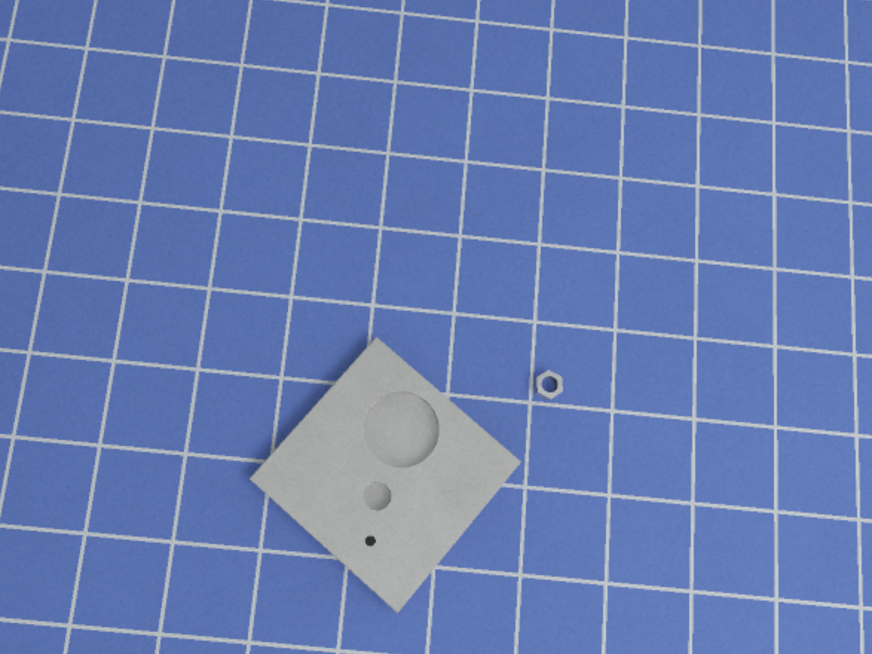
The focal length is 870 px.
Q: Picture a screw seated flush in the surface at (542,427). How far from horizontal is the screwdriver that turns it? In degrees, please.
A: 90°
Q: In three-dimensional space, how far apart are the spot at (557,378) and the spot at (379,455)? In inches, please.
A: 3.8 inches
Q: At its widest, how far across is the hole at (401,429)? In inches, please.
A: 1.5 inches
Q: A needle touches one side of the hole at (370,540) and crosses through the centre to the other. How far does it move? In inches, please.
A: 0.2 inches
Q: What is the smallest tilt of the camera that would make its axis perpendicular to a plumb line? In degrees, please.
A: 77°
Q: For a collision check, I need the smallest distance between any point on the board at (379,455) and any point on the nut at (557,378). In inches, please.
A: 1.3 inches
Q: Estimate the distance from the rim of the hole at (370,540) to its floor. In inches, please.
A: 0.4 inches
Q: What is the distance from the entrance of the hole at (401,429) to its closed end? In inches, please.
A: 0.2 inches
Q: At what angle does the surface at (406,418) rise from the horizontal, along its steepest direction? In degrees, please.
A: 0°
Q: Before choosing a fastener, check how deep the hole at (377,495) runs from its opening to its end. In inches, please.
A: 0.2 inches
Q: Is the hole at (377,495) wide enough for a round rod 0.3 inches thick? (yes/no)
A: yes
